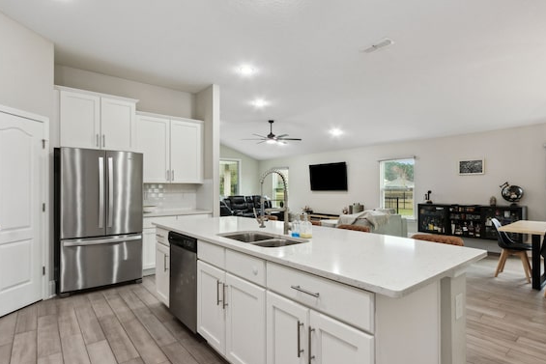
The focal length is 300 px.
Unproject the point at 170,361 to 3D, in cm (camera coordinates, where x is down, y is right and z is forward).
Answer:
(129, -73, 214)

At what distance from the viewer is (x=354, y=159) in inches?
319

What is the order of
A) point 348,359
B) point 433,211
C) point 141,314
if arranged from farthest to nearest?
point 433,211
point 141,314
point 348,359

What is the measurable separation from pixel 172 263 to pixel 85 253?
154 cm

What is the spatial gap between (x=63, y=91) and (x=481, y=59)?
5.15 metres

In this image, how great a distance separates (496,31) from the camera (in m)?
3.07

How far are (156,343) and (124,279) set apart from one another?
1.70 meters

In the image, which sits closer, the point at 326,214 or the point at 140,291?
the point at 140,291

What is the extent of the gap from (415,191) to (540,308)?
3.98 meters

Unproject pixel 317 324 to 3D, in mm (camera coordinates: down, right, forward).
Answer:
(643, 201, 1320)

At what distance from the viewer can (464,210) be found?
18.5 feet

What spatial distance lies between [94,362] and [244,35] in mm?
3239

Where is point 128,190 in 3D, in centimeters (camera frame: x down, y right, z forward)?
(11, -185, 387)

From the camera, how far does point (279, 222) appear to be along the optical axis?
3118 mm

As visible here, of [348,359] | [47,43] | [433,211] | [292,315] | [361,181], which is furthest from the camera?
[361,181]

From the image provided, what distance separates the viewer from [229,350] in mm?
1943

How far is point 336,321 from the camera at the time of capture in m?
1.25

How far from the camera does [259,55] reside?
377 cm

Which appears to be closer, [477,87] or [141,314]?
[141,314]

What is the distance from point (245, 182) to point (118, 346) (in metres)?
8.61

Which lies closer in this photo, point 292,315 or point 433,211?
point 292,315

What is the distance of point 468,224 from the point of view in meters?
5.59

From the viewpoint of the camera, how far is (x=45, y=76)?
3509mm
